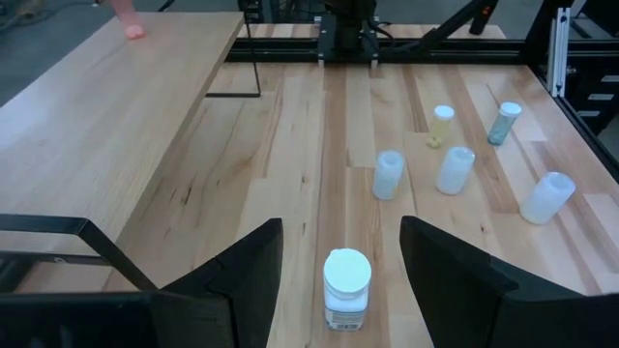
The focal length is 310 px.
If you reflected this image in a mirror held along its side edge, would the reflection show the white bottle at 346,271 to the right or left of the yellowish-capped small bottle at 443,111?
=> right
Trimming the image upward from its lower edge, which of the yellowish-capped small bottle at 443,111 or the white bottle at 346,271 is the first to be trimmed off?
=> the white bottle
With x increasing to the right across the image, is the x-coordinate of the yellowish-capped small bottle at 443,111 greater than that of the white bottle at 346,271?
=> yes
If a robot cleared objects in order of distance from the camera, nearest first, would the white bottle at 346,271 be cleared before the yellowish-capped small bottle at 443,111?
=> yes
